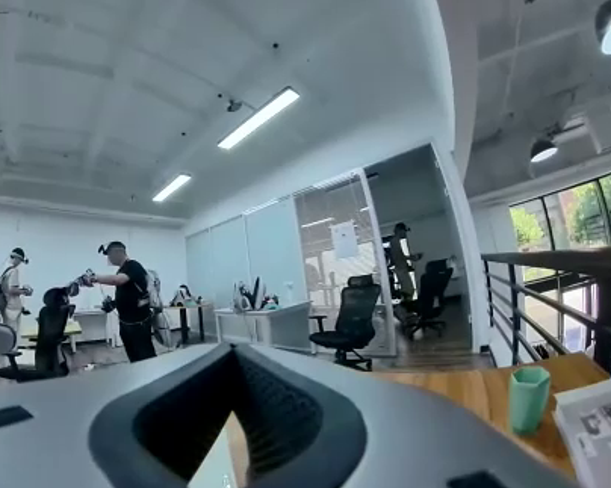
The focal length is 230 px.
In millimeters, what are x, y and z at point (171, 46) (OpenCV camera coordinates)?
(-1329, -2257, 1704)

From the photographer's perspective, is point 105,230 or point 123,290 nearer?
point 123,290

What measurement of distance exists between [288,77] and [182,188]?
341.7 centimetres

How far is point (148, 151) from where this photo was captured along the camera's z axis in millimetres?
3290

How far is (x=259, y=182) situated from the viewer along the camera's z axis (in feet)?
12.679

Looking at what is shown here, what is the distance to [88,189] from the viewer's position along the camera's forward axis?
3.108 m

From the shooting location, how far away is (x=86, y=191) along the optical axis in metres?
3.079

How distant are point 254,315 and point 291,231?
1453 mm

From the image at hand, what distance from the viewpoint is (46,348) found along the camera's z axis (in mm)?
926

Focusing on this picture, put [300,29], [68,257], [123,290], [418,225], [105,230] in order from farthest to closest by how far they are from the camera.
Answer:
[418,225]
[105,230]
[68,257]
[300,29]
[123,290]

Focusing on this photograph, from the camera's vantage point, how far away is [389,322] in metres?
2.772

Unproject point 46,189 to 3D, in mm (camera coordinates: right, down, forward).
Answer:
(-4744, -1016, 2375)

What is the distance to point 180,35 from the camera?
5.364 ft

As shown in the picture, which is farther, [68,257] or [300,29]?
[68,257]

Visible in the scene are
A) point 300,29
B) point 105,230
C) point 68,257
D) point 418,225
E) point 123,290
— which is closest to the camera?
point 123,290

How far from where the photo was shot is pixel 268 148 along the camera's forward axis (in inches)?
148.30

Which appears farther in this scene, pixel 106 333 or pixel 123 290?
pixel 106 333

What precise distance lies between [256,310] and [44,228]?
4.265 meters

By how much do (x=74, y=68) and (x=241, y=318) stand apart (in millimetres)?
4588

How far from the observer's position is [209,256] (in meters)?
4.450

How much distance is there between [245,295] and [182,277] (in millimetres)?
2964

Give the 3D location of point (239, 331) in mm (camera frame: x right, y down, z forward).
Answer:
(-1135, 1629, 3901)

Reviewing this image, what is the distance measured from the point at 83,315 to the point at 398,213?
686.8cm
